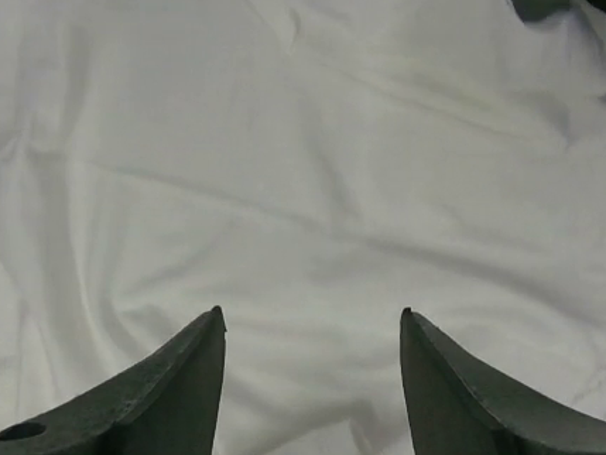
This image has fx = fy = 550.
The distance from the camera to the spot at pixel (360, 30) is 10.3 inches.
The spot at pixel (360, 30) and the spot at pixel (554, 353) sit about 8.0 inches from each other.
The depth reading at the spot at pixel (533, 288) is 11.5 inches.
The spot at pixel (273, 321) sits 11.9 inches from the camera.
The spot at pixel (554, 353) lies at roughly 11.9 inches from the camera.
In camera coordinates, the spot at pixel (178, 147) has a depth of 11.0 inches.
